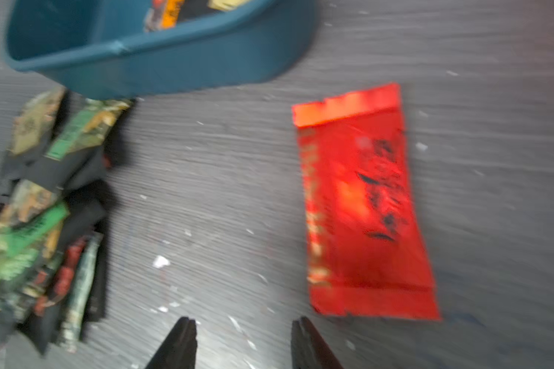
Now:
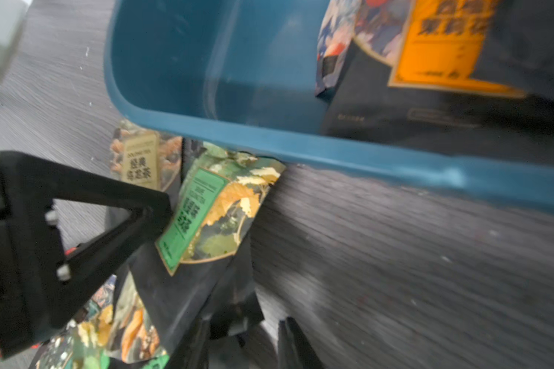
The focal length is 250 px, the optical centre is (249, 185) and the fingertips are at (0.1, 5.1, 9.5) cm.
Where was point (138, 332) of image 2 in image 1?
[32, 205]
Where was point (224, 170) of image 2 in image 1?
[97, 108]
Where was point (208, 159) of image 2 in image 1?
[89, 106]
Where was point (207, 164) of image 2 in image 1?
[88, 108]
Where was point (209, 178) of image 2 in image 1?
[87, 113]
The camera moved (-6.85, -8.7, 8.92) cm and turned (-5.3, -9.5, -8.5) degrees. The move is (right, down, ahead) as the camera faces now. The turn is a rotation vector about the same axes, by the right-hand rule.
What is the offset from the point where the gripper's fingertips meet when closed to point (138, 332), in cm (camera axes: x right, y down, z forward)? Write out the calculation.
Same point in image 1: (32, 205)
Lens distortion: small
With the camera's turn undone = (32, 205) rotated by (5.3, 9.5, 8.5) degrees = (97, 155)
Disparity in y = 155 − 332 = -177 px
Pixels from centre = 155 − 185 = -30 px
Depth = (focal length × move down − pixels from centre × move ahead) / disparity = (250 × (-8.7) − (-30) × 8.92) / (-177) = (-2175 − (-267.6)) / (-177) = -1907.4 / (-177) = 10.8 cm
Right of the camera ≈ -4.8 cm
Down from the camera ≈ 5.9 cm
Offset = (right, down, depth) − fingertips = (-4.8, 5.9, 10.8) − (0.1, 5.1, 9.5) = (-4.9, 0.8, 1.3) cm
Is that point where the fingertips would close? maybe
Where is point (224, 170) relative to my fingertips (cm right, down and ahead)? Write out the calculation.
Same point in image 1: (97, 108)
Lens distortion: small
With the camera's turn undone = (97, 108) rotated by (5.3, 9.5, 8.5) degrees = (158, 71)
Disparity in y = 71 − 170 = -99 px
Pixels from centre = 71 − 185 = -114 px
Depth = (focal length × move down − pixels from centre × move ahead) / disparity = (250 × (-8.7) − (-114) × 8.92) / (-99) = (-2175 − (-1016.88)) / (-99) = -1158.12 / (-99) = 11.7 cm
Right of the camera = (x − centre x) × depth / focal length = (224 − 249) × 11.7 / 250 = -1.2 cm
Down from the camera = (y − centre y) × depth / focal length = (170 − 185) × 11.7 / 250 = -0.7 cm
Offset = (right, down, depth) − fingertips = (-1.2, -0.7, 11.7) − (0.1, 5.1, 9.5) = (-1.3, -5.8, 2.2) cm
Is that point where the fingertips would close? no
